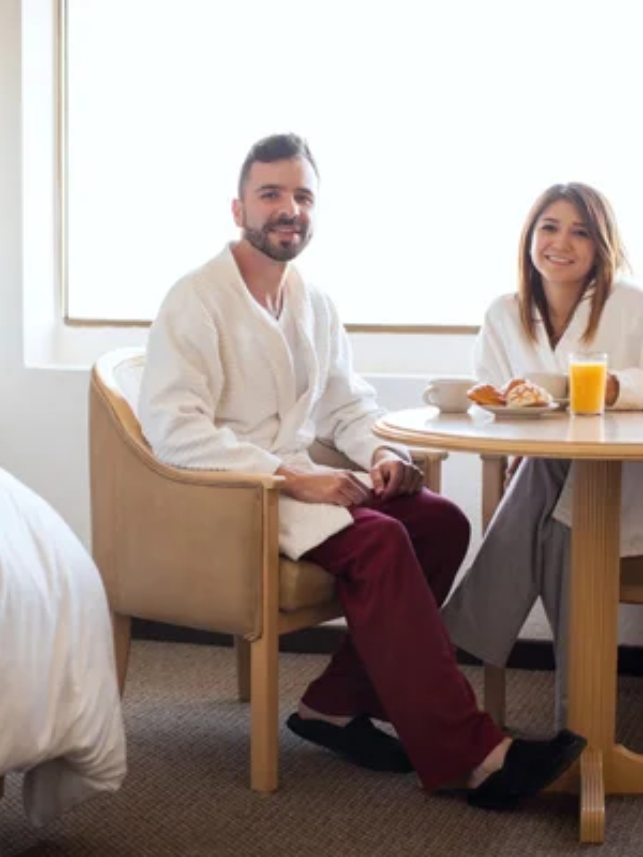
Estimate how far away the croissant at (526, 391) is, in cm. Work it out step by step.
Opposite edges: (504, 396), (552, 396)
Real span ≈ 9.2 cm
Apparent span = 552 - 504 = 48 px
Focal length ≈ 1510 px
Depth = focal length · real span / apparent span = 1510 · 9.2 / 48 = 289.4 cm
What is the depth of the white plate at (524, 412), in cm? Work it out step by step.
Opposite edges: (473, 407), (560, 404)
Real span ≈ 16.4 cm
Apparent span = √((560 - 473)² + (407 - 404)²) = 87 px
Depth = focal length · real span / apparent span = 1510 · 16.4 / 87 = 284.6 cm
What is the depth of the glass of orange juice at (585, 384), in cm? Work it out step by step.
Opposite edges: (589, 353), (588, 415)
Real span ≈ 11.9 cm
Apparent span = √((589 - 588)² + (415 - 353)²) = 62 px
Depth = focal length · real span / apparent span = 1510 · 11.9 / 62 = 289.8 cm
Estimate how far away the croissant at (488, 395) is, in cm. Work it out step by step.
Opposite edges: (466, 395), (504, 395)
Real span ≈ 7.2 cm
Apparent span = 504 - 466 = 38 px
Depth = focal length · real span / apparent span = 1510 · 7.2 / 38 = 286.1 cm
